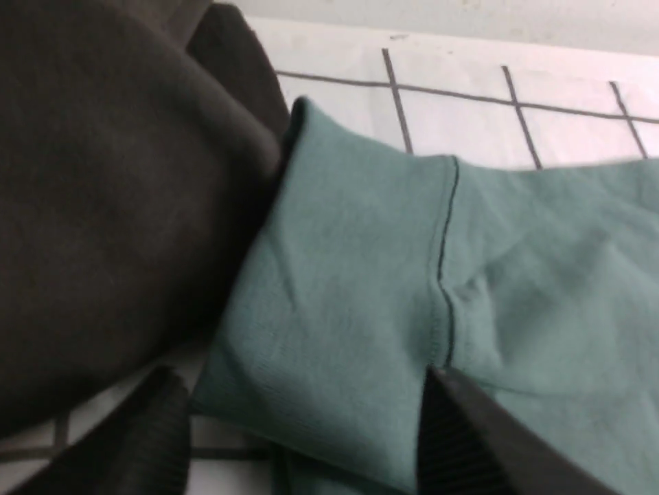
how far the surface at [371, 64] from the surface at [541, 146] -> 71 millimetres or so.
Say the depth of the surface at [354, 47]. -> 238 millimetres.
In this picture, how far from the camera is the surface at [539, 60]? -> The surface at [539, 60] sits about 267 millimetres away.
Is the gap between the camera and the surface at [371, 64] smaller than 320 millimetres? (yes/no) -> Yes
